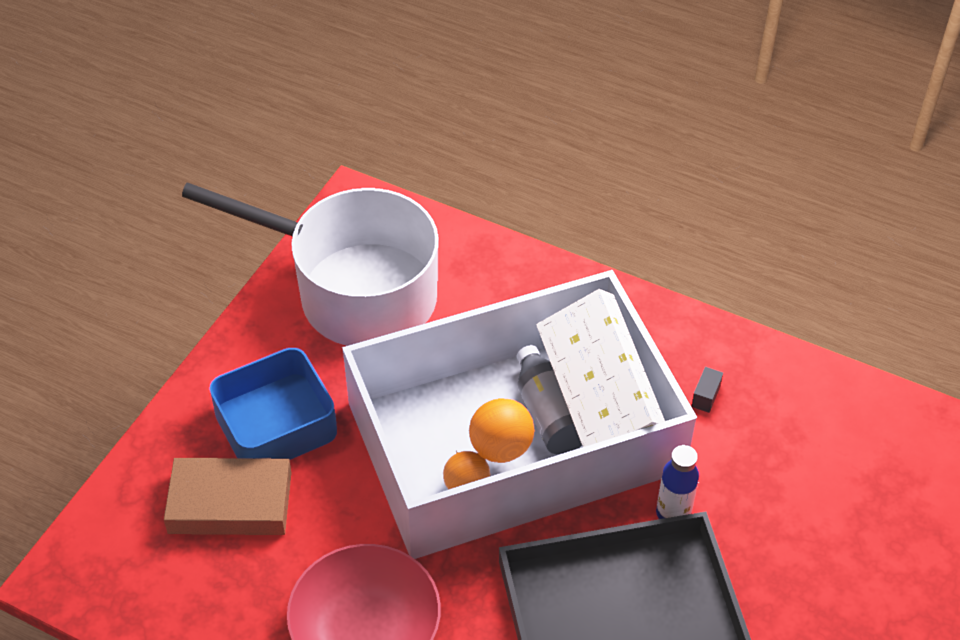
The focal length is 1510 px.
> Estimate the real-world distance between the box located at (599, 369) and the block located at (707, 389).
0.19 m
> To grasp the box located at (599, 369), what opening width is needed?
0.11 m
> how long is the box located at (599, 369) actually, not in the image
0.18 m
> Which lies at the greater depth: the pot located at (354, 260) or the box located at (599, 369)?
The pot
